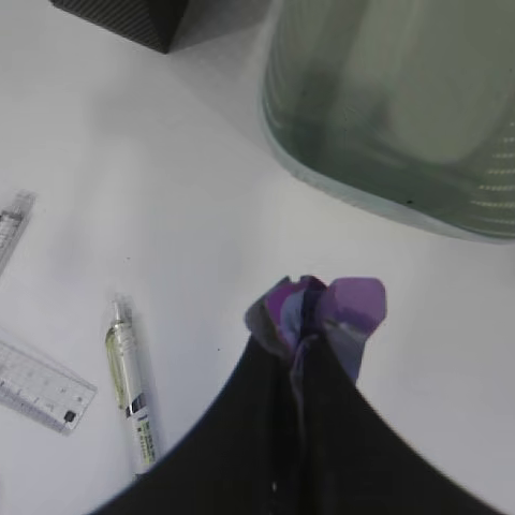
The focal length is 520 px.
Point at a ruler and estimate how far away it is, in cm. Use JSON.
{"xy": [42, 391], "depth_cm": 29.3}
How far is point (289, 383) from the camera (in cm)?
10.0
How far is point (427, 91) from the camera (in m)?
0.319
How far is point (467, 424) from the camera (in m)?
0.312
